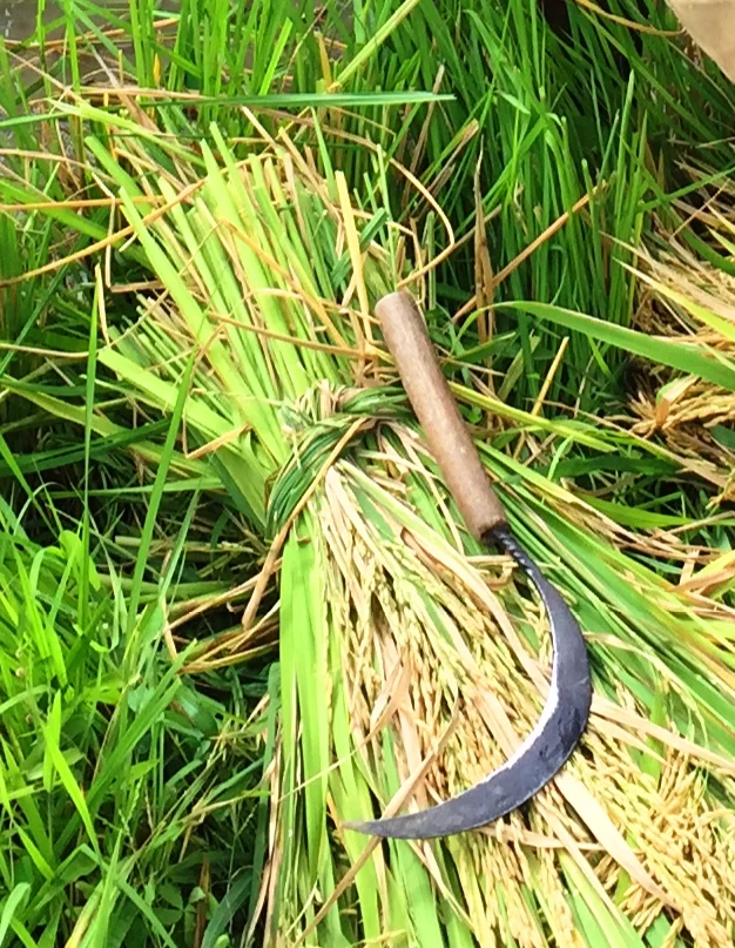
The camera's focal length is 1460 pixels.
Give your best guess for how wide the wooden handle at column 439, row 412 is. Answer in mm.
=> About 22 mm.
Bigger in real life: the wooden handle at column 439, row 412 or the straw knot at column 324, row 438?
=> The wooden handle.
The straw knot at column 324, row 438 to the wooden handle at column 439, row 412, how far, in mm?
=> About 68 mm.
